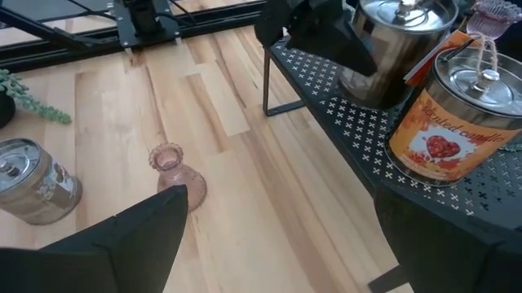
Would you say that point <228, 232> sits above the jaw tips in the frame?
No.
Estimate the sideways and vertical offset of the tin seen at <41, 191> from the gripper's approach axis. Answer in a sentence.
It's 265 mm left and 100 mm down in the gripper's frame.
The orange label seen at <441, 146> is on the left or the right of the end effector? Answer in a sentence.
Pretty sure it's right.
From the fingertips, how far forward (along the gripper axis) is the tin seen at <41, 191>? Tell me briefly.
172 mm in the pointing direction.
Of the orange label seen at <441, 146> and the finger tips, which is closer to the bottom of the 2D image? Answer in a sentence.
The finger tips are nearer the bottom of the 2D image than the orange label seen at <441, 146>.
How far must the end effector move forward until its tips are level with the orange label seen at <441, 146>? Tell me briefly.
The orange label seen at <441, 146>: 93 mm.
